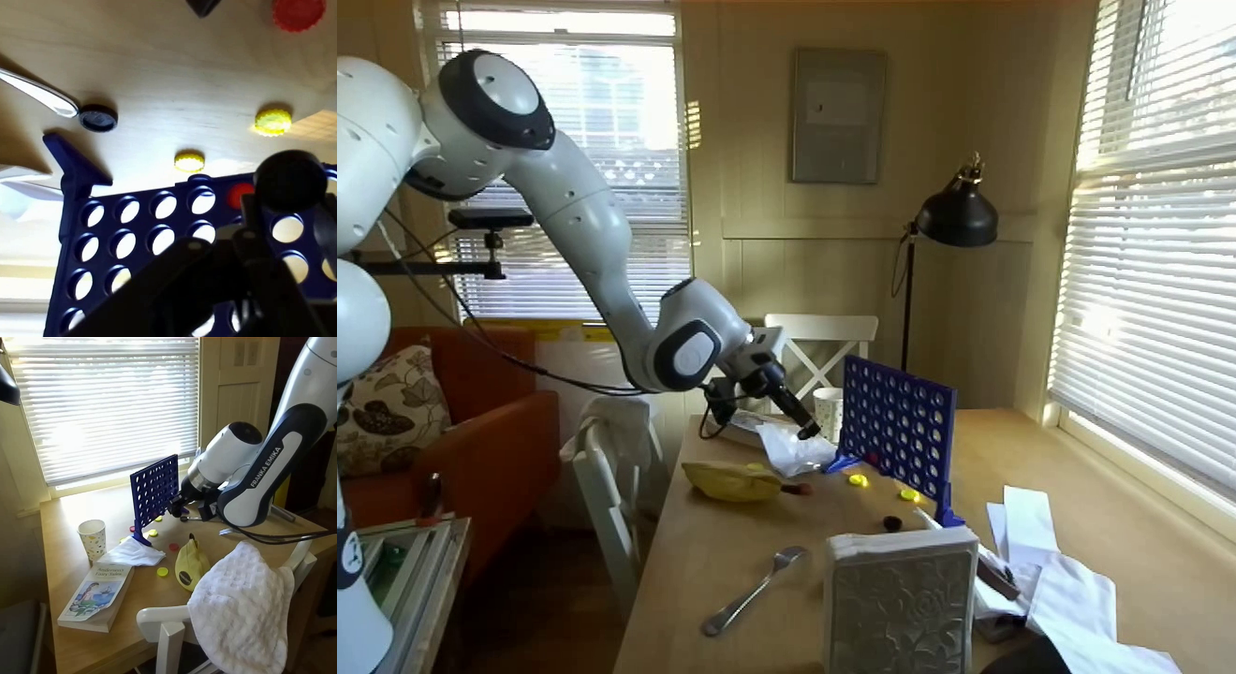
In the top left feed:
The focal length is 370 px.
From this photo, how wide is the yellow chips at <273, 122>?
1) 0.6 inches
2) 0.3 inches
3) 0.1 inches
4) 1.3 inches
4)
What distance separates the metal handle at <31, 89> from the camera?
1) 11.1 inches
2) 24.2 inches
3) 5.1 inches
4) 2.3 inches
1)
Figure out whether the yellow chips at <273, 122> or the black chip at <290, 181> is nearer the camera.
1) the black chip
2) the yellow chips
1)
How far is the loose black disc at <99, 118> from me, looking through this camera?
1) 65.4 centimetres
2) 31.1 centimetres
2)
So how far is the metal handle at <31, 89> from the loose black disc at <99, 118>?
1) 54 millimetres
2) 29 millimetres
1)
